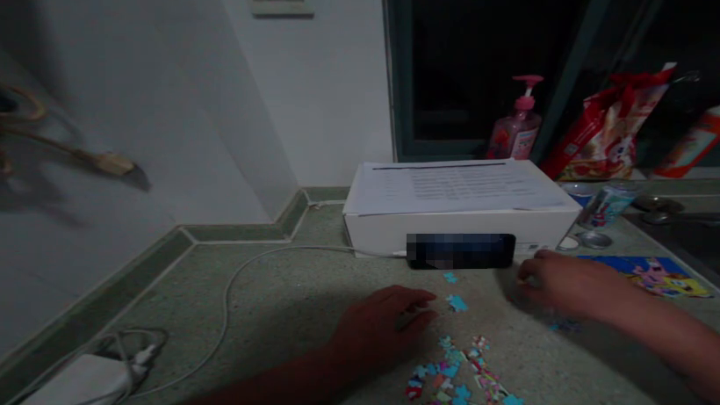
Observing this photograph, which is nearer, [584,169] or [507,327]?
[507,327]

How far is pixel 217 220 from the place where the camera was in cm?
53.6

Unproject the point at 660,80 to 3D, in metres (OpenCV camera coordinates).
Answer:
(0.539, -0.291, 0.455)

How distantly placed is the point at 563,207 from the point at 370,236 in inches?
11.35

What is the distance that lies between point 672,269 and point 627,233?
109 mm

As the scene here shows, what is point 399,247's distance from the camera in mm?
427

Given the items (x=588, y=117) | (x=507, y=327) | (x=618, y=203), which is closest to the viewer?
(x=507, y=327)

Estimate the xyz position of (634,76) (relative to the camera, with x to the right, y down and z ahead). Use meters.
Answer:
(0.486, -0.294, 0.457)

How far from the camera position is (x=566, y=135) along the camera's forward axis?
21.93 inches

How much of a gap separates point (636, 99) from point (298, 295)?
72.7 cm

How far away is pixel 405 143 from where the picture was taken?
27.03 inches

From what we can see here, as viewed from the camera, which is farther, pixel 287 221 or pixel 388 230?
pixel 287 221

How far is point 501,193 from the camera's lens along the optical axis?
1.322 ft

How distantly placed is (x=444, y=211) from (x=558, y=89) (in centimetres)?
47.1

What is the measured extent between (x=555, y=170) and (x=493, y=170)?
233 millimetres

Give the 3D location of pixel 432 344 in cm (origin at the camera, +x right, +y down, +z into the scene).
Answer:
(8.7, 22.8, 29.0)

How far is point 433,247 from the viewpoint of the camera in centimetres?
41.4

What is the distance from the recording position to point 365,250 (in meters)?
0.432

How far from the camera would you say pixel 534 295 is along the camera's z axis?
0.276 metres

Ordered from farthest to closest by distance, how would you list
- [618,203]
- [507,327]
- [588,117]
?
[588,117]
[618,203]
[507,327]

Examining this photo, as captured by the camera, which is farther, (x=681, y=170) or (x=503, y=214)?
(x=681, y=170)

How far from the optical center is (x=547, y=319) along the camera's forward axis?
0.957 ft

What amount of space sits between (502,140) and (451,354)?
0.516m
